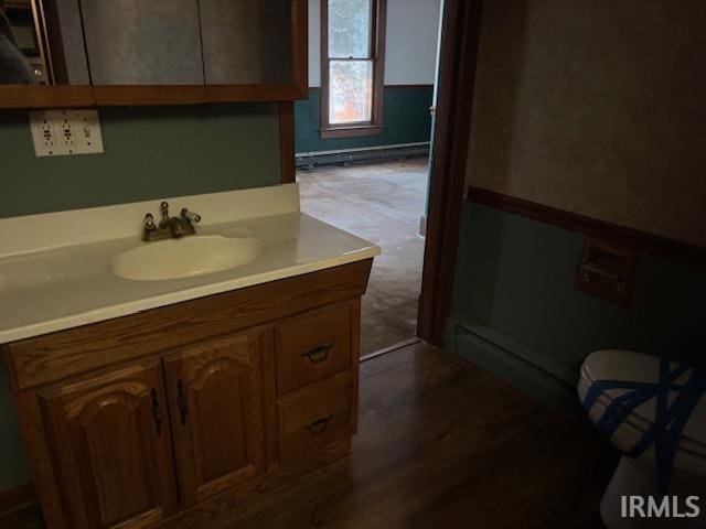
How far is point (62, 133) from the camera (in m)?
1.469
